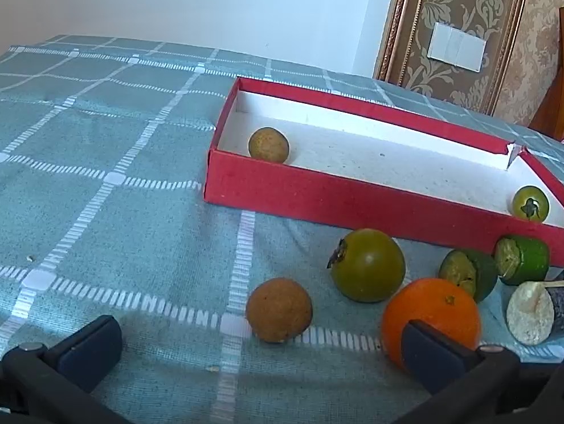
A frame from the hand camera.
Question: Pretend the robot grabs the orange fruit at pixel x=436, y=302 and brings it to the small brown fruit at pixel x=278, y=310. Does the gripper carry it left or right in the frame?
Answer: left

Question: Relative position in the image: is the small brown fruit at pixel x=278, y=310 right or left of the yellow-green fruit at pixel x=366, y=263?
Answer: left

Question: Horizontally speaking, does the red box at pixel x=401, y=173 need to move left or right to be in the middle of the image?
Answer: left

Question: If the fingers spread to 5 cm, is the small brown fruit at pixel x=278, y=310 narrow enough for them? (Y/N)
Answer: Y

Question: When the small brown fruit at pixel x=278, y=310 is moved over to the red box at pixel x=401, y=173, does it end up farther from the camera or closer to it?
Answer: farther

Question: Relative to where the red box at pixel x=401, y=173 is, is the orange fruit at pixel x=436, y=302 farther from the lens or closer to it?
Answer: closer

Question: Image-space vertical direction needed to move the red box at pixel x=401, y=173 onto the yellow-green fruit at pixel x=366, y=263: up or down?
Answer: down

Question: quick depth q: does the red box at pixel x=401, y=173 need to go farther from the cam or closer to the cam to get to the yellow-green fruit at pixel x=366, y=263?
Answer: closer

